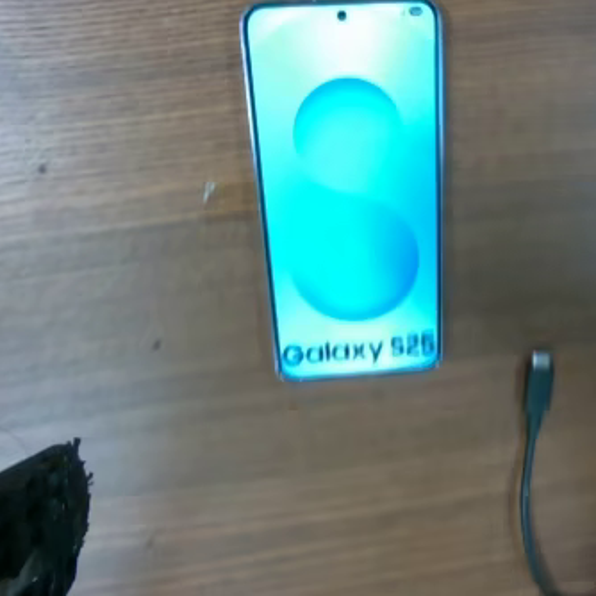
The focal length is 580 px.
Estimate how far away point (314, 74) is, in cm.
20.6
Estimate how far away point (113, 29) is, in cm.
20.2
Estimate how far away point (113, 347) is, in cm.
23.8
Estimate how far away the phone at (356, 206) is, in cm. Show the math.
Actual size ≈ 14.4 cm
Endpoints: (338, 0), (372, 371)
Size in the image = √((372 - 338)² + (371 - 0)²) = 373 px
Distance from the camera = focal length · actual size / size in the image = 580 · 14.4 / 373 = 22.4 cm
